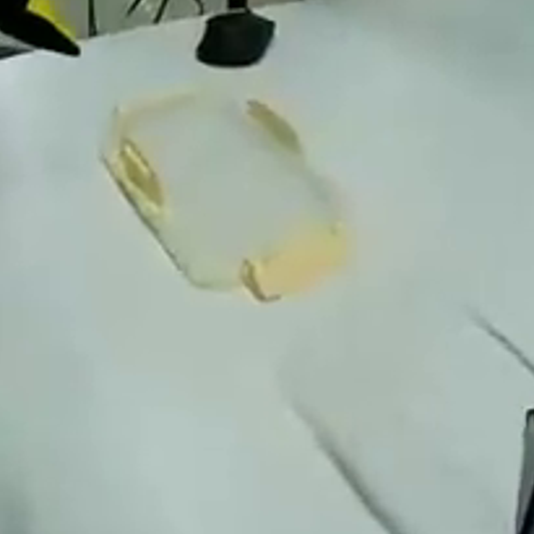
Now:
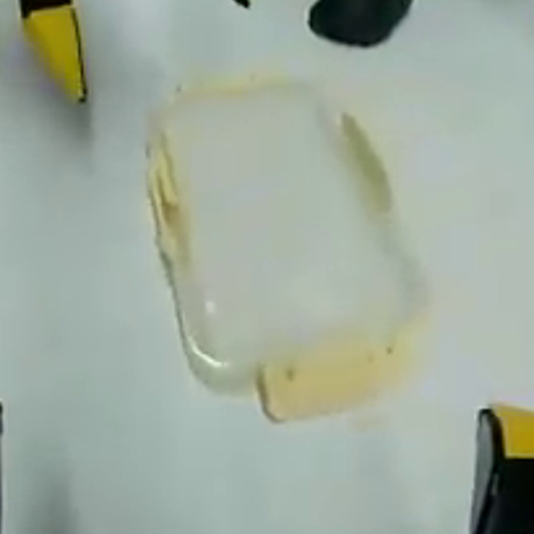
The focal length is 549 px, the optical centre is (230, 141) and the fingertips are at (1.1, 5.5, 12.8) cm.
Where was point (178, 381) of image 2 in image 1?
[183, 291]
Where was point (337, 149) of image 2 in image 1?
[250, 125]
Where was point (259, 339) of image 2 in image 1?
[234, 253]
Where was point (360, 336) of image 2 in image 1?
[312, 232]
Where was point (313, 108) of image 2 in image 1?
[224, 105]
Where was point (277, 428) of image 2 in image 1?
[266, 304]
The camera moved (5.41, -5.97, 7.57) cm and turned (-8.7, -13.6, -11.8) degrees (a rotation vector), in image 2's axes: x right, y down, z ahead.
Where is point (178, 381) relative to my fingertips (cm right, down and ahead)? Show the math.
Match in image 1: (183, 291)
Lens distortion: too large to triangulate
Depth ≈ 20.1 cm
Right of the camera ≈ -2.1 cm
Down from the camera ≈ 9.4 cm
Offset = (right, down, depth) - fingertips = (-2.1, 9.4, 20.1) - (1.1, 5.5, 12.8) = (-3.2, 3.9, 7.3) cm
Would the fingertips close on that exact spot? no
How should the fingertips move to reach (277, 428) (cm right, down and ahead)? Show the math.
Match in image 1: (266, 304)
Lens distortion: too large to triangulate
Depth ≈ 18.7 cm
Right of the camera ≈ 1.8 cm
Down from the camera ≈ 10.8 cm
Offset = (right, down, depth) - fingertips = (1.8, 10.8, 18.7) - (1.1, 5.5, 12.8) = (0.7, 5.3, 5.9) cm
Would the fingertips close on that exact spot? no
